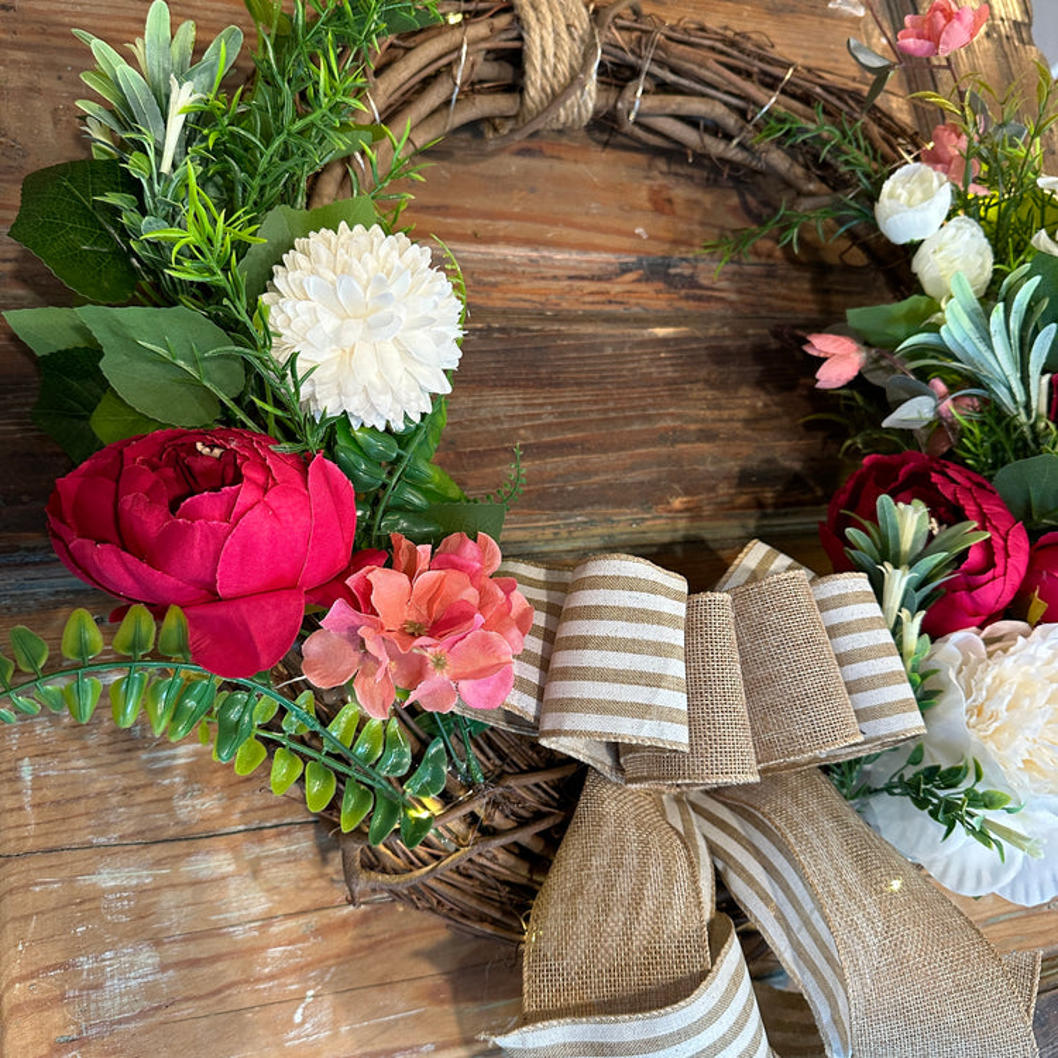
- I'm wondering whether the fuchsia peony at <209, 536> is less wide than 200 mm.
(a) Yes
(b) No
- a
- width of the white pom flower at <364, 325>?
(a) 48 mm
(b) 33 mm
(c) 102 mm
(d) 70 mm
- d
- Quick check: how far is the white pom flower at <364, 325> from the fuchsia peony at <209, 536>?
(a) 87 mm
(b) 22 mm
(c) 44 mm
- a
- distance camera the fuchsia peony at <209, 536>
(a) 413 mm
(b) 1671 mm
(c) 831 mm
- a
